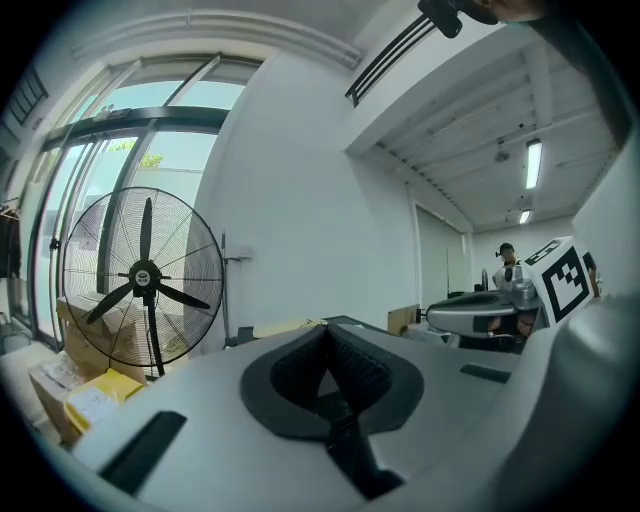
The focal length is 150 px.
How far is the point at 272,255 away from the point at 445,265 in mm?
3419

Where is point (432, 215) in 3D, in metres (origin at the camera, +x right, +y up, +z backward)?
(2.187, 0.746, -2.535)

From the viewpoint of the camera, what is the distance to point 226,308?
782mm

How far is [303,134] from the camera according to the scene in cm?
120.3

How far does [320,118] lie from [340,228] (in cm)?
127.5

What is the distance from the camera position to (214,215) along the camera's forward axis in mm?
828

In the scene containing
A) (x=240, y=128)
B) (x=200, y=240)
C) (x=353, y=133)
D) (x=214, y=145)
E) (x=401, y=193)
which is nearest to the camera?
(x=200, y=240)

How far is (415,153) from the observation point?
1602 mm

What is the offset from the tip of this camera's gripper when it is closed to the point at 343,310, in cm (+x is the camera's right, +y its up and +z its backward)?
(17.6, -41.7, -108.0)

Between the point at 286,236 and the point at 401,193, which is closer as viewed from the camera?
the point at 286,236

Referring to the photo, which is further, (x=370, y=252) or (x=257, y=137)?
(x=370, y=252)

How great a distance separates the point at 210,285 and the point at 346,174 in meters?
1.441

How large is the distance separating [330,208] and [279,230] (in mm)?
484

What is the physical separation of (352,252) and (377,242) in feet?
1.171

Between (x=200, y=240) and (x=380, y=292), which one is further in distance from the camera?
(x=380, y=292)

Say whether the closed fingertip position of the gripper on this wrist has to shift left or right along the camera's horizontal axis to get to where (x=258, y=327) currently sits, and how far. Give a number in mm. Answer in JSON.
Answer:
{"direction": "left", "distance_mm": 285}

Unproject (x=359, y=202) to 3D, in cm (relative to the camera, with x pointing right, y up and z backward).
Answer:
(37.7, 50.1, -141.9)

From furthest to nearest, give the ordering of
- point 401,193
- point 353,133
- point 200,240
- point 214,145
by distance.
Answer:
point 401,193, point 353,133, point 214,145, point 200,240

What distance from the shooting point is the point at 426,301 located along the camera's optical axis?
2.050 m

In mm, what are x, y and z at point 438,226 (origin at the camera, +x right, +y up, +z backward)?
(2454, 563, -2676)

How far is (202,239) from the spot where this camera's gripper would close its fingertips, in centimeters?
82.4

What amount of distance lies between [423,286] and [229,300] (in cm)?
245.1

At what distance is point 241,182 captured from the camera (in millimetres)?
926

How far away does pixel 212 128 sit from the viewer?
106.5 cm

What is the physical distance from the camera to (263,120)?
103.4cm

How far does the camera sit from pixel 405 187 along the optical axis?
195.3 cm

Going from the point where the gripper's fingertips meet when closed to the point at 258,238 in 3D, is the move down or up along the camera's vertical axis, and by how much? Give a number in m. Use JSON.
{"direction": "up", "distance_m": 0.152}
